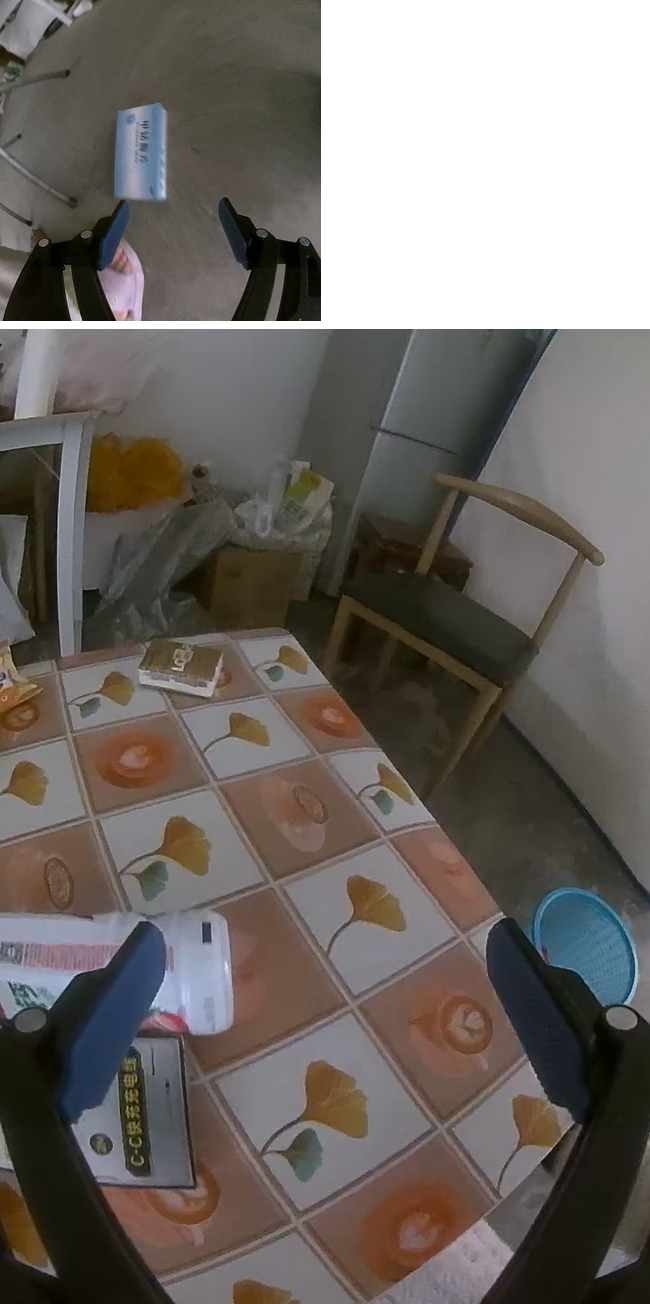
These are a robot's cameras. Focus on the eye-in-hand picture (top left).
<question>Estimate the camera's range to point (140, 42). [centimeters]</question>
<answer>roughly 26.9 centimeters</answer>
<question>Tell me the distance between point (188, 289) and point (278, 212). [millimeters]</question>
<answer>roughly 186 millimeters</answer>
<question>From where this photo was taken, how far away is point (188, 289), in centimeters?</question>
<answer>roughly 19.8 centimeters</answer>
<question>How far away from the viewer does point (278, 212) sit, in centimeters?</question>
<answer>roughly 16.0 centimeters</answer>
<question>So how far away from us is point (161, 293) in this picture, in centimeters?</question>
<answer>roughly 21.5 centimeters</answer>
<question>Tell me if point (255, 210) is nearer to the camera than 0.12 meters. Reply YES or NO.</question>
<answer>NO</answer>
